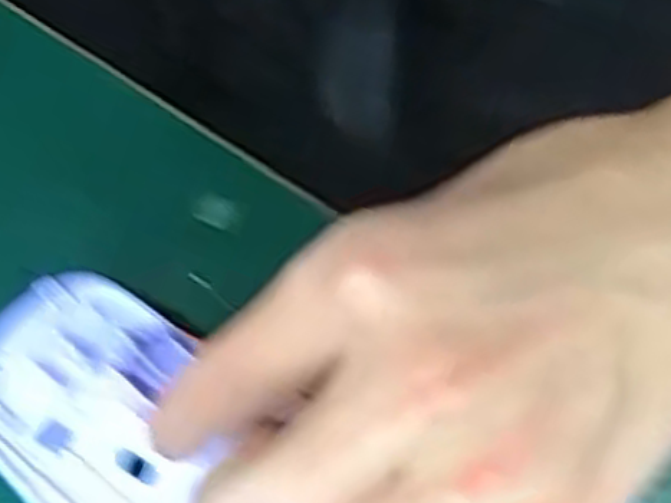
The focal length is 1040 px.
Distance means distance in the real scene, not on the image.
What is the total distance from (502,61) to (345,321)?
234 mm

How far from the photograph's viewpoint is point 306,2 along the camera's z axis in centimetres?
41.1

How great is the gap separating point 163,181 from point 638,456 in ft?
0.614

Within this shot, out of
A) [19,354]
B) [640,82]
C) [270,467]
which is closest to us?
[270,467]

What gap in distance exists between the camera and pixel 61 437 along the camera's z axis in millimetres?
258

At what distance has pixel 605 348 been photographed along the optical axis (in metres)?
0.201

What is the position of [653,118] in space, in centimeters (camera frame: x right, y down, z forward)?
(6.7, -2.8, 22.9)

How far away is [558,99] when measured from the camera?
0.409 metres

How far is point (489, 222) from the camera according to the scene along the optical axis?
203mm

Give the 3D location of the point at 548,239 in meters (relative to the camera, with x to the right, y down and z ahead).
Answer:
(0.040, -0.002, 0.203)

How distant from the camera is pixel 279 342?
0.666ft

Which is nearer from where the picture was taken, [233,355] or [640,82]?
[233,355]

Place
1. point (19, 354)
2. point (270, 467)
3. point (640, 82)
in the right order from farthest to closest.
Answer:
point (640, 82)
point (19, 354)
point (270, 467)

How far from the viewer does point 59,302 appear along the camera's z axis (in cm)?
26.7

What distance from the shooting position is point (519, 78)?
40.6 cm

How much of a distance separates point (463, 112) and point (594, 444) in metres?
0.221

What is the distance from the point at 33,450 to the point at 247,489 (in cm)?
9.0

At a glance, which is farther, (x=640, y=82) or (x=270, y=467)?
(x=640, y=82)

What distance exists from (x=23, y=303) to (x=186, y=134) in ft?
0.330

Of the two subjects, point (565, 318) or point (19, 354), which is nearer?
point (565, 318)

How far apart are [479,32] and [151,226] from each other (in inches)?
5.90

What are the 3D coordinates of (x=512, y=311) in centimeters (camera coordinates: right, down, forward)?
(3.2, 1.1, 19.4)

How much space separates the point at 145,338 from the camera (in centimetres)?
26.5
